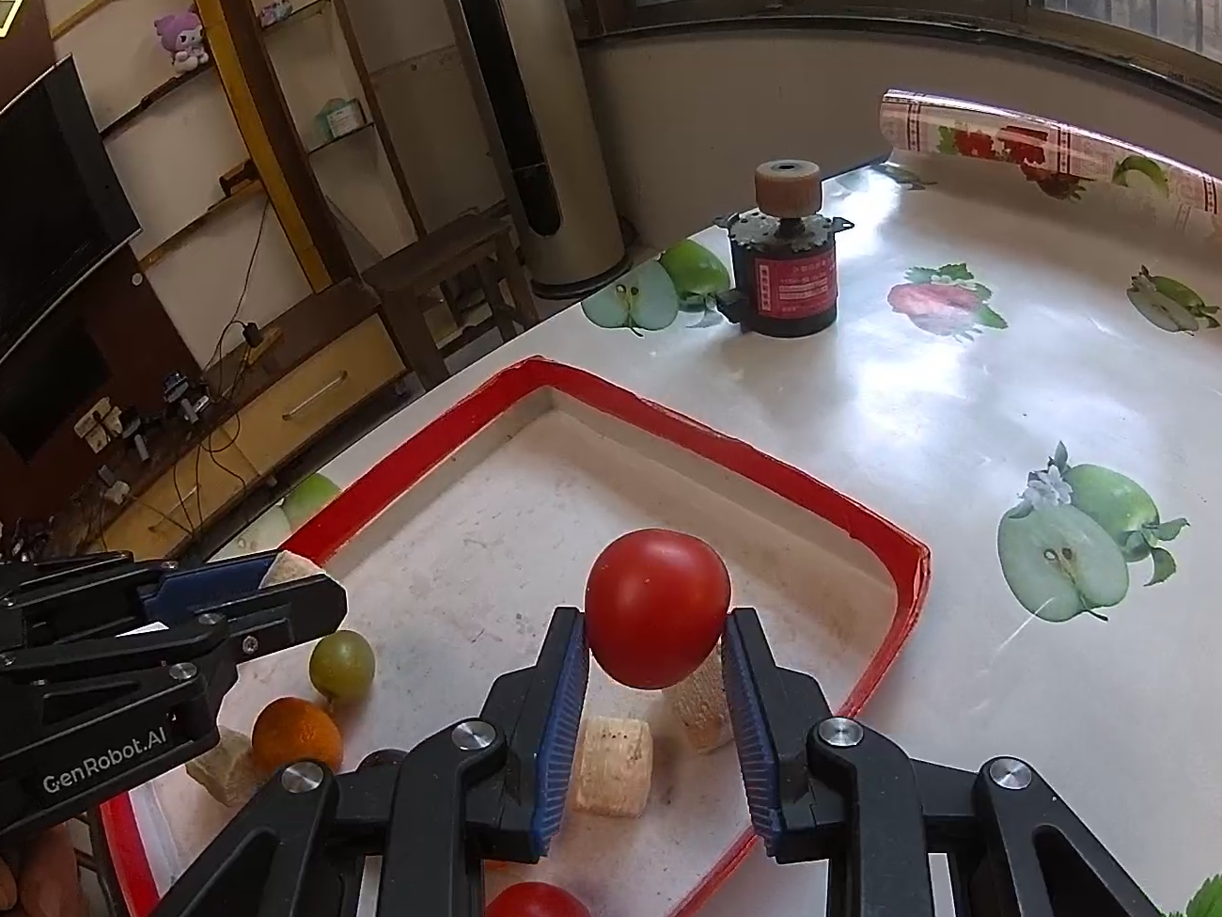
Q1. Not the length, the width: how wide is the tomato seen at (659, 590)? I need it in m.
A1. 0.028 m wide.

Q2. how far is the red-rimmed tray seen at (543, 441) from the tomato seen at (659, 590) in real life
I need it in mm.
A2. I'd say 174 mm.

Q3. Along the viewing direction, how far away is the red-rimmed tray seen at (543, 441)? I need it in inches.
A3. I'd estimate 10.7 in.

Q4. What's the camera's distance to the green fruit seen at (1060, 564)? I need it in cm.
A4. I'd estimate 17.9 cm.

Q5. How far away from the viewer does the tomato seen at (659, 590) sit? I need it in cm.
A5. Estimated at 11.0 cm.

